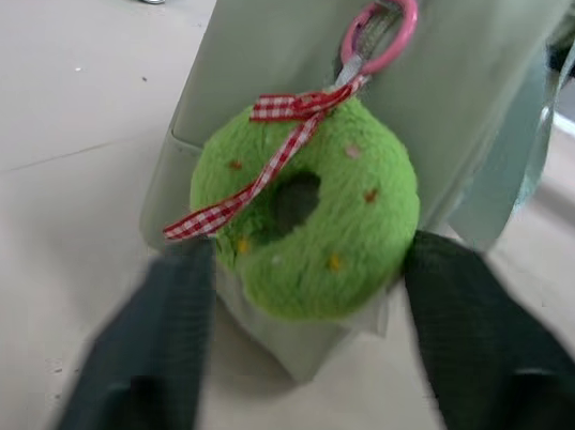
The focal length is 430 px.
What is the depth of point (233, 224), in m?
0.112
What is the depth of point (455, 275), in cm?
8.2
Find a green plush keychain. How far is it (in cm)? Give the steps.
Location: (306, 215)
Edges: (273, 95), (403, 257)
Size in pixels = sqrt((403 - 273)^2 + (257 - 95)^2) = 208 px
Physical size: about 5.2 cm
Depth = focal length * physical size / size in pixels = 430 * 5.2 / 208 = 10.8 cm
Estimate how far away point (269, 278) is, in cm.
9.9
